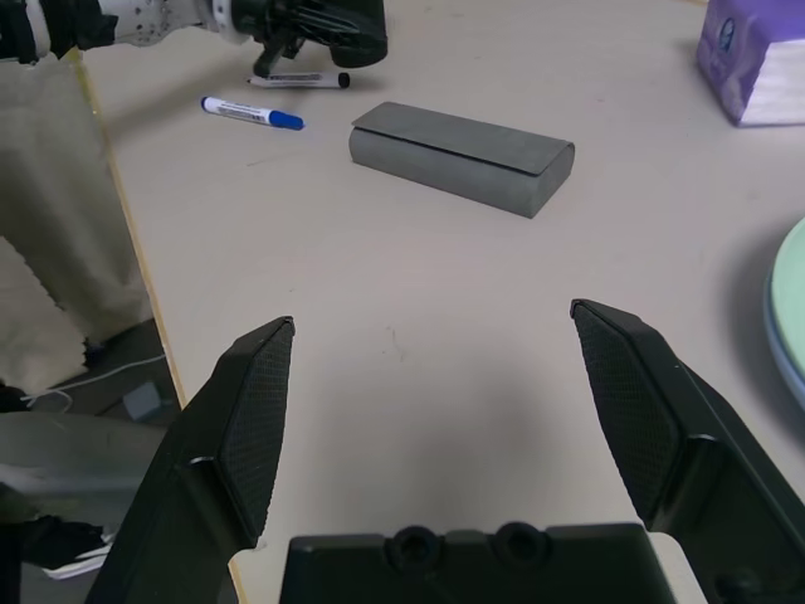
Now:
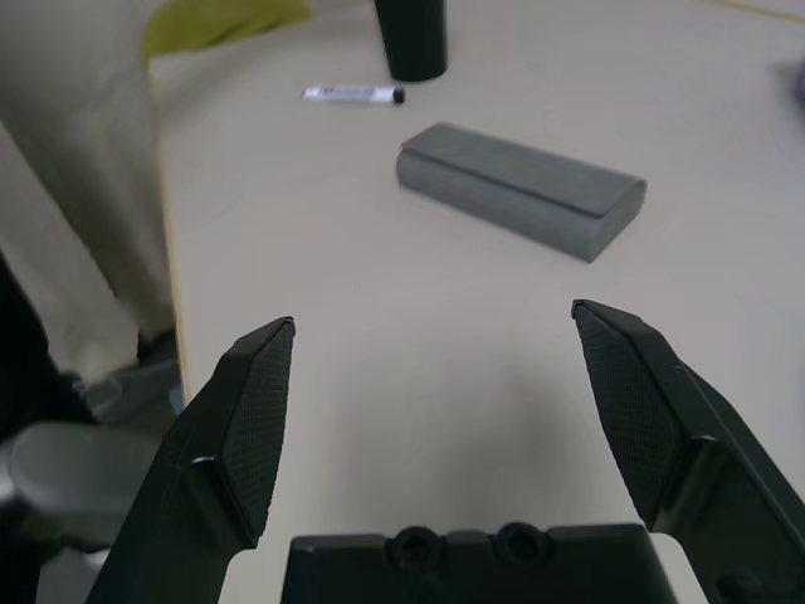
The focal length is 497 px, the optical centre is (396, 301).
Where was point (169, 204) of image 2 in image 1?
[126, 192]
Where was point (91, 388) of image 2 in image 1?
[37, 401]
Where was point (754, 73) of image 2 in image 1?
[660, 50]
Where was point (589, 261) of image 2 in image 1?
[530, 217]
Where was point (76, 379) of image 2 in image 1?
[21, 393]
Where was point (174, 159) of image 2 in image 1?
[125, 149]
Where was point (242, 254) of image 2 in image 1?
[208, 233]
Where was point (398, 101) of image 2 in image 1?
[343, 85]
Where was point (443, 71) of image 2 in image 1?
[384, 56]
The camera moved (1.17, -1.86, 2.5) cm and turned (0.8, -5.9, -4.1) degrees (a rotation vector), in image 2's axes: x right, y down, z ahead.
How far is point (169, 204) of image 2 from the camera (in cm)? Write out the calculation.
Match in image 1: (126, 192)
Lens distortion: small
Without the rotation = (126, 192) rotated by (-0.8, 5.9, 4.1) degrees = (197, 188)
Shift in x = 197 - 169 = 28 px
Pixels from centre = 197 - 396 = -199 px
Depth = (focal length * move right - pixels from centre * move ahead) / shift = (497 * 1.17 - (-199) * 2.5) / 28 = (581.49 - (-497.5)) / 28 = 1078.99 / 28 = 38.5 cm
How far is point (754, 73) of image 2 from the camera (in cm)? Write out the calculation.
Match in image 1: (660, 50)
Lens distortion: small
Without the rotation = (660, 50) rotated by (-0.8, 5.9, 4.1) degrees = (746, 65)
Shift in x = 746 - 754 = -8 px, too small to triangulate
Depth: about 40.7 cm
